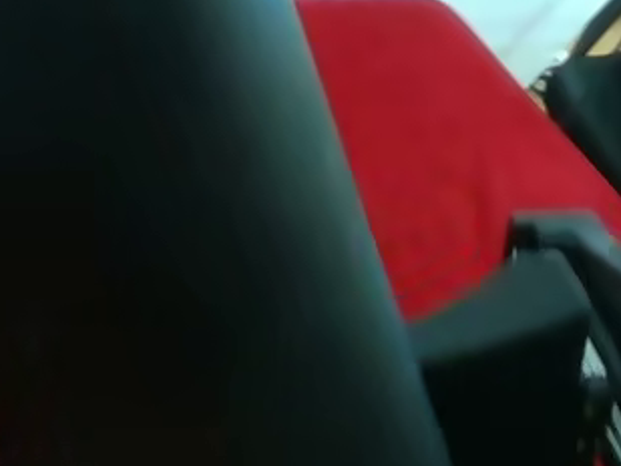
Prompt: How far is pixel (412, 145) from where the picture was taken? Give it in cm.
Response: About 81.1 cm.

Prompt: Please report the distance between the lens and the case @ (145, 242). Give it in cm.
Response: About 10.8 cm.

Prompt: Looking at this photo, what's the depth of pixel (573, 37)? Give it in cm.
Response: About 142.3 cm.

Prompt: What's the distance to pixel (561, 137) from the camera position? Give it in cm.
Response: About 95.4 cm.

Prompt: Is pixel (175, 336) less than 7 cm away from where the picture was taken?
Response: No.

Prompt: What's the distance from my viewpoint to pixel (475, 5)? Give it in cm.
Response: About 115.0 cm.

